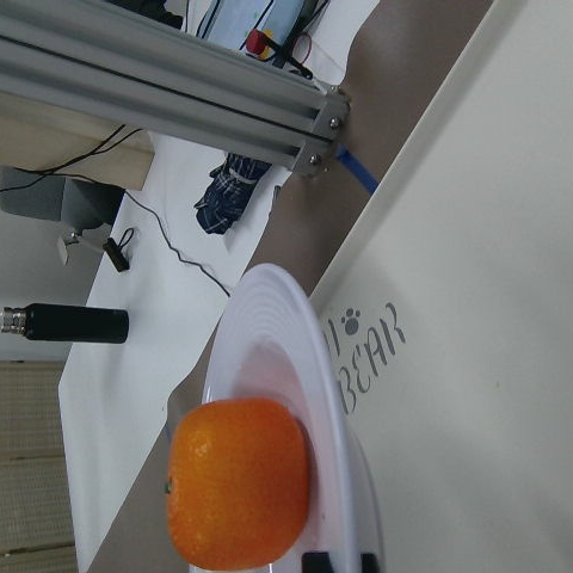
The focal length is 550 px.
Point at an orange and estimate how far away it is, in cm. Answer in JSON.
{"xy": [238, 472], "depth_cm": 18.9}
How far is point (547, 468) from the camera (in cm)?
26.8
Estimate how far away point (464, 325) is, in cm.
31.7
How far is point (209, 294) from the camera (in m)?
0.83
